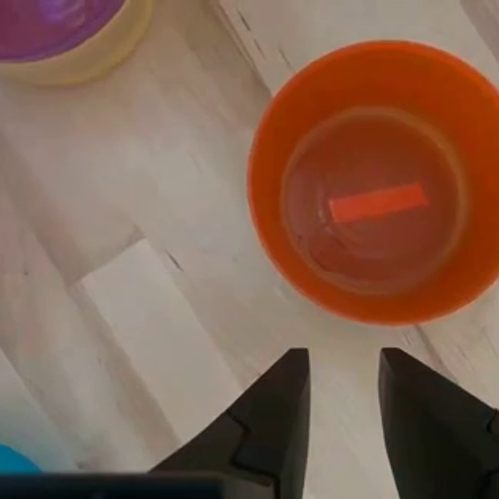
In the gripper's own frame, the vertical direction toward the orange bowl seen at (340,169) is up.
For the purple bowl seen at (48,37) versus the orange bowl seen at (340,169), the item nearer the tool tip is the orange bowl.
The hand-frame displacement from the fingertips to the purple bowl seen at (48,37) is 0.139 m left, 0.083 m up and 0.179 m forward.
